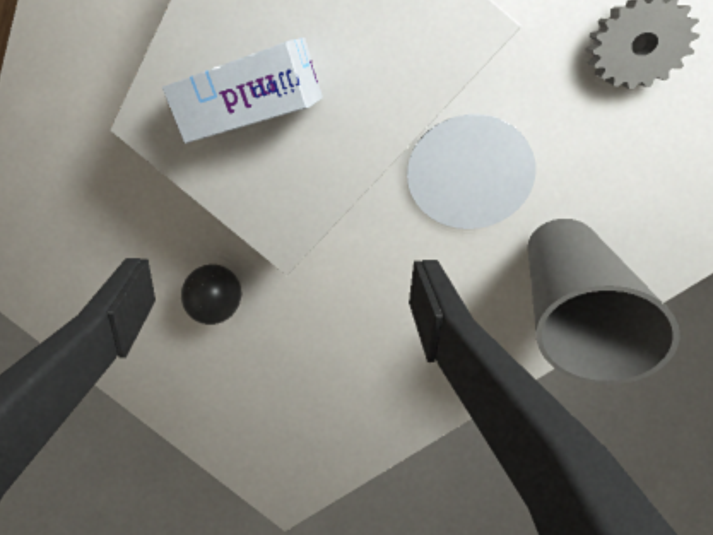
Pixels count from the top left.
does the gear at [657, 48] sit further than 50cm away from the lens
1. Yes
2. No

2.

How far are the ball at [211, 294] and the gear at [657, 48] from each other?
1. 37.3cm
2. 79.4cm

1.

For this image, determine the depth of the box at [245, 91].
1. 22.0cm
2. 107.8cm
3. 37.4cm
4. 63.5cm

1.

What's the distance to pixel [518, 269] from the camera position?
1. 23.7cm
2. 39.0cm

2.

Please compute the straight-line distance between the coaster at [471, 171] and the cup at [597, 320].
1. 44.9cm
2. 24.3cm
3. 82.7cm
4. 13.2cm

4.

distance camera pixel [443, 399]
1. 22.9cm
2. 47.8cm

2.

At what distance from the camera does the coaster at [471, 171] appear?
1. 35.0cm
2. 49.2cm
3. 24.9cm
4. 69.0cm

1.

